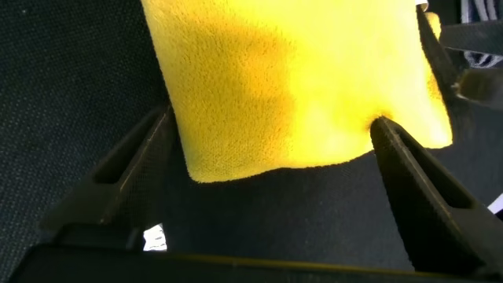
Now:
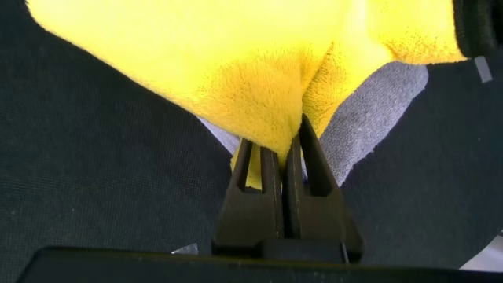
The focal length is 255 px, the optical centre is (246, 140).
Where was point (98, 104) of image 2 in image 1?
out of view
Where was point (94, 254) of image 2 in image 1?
on the gripper
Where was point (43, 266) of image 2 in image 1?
on the gripper
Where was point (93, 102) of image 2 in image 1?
out of view
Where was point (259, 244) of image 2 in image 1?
on the gripper
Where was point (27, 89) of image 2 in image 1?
out of view
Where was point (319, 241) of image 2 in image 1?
on the gripper
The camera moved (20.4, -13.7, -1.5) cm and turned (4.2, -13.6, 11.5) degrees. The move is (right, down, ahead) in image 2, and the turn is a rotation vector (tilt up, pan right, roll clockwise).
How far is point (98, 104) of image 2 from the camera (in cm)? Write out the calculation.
Same point in image 1: out of view, so can't triangulate
Depth ≈ 16.8 cm
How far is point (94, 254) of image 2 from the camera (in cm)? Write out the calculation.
Same point in image 1: it moves with the camera, so can't triangulate
Depth ≈ 5.6 cm
